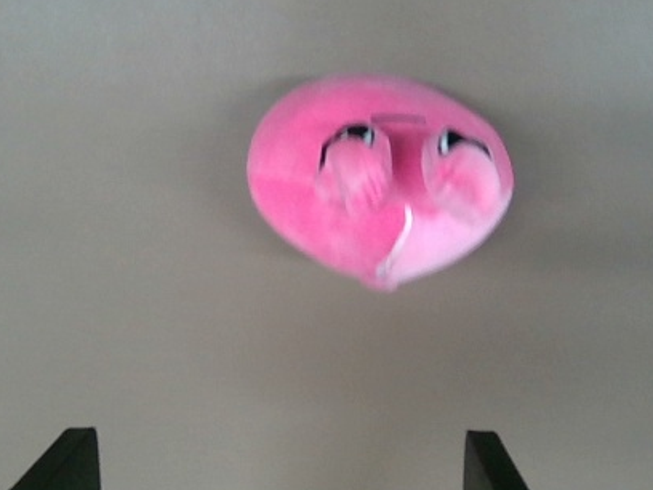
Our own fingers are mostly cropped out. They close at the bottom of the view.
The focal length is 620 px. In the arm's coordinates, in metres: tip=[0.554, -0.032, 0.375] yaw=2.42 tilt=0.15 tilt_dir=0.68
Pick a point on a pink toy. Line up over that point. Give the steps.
Pink toy: pixel (373, 170)
Spot straight below the gripper: (314, 231)
Error right in the picture ≈ 0.037 m
Error up in the picture ≈ 0.051 m
Picture right, in the arm's axes = (cos(yaw), sin(yaw)) = (cos(2.42), sin(2.42)) = (-0.751, 0.661)
Picture up, in the arm's axes = (-sin(yaw), cos(yaw)) = (-0.661, -0.751)
Move = error right × picture right + error up × picture up = 0.037 × (-0.751, 0.661) + 0.051 × (-0.661, -0.751) = (-0.061, -0.014) m
Target = tip + move = (0.554, -0.032) + (-0.061, -0.014) = (0.493, -0.046) m
Distance to move = √((-0.061)² + (-0.014)²) = 0.063 m
Lined up before moving (within 0.02 m)? 0.063 ≥ 0.02, so no
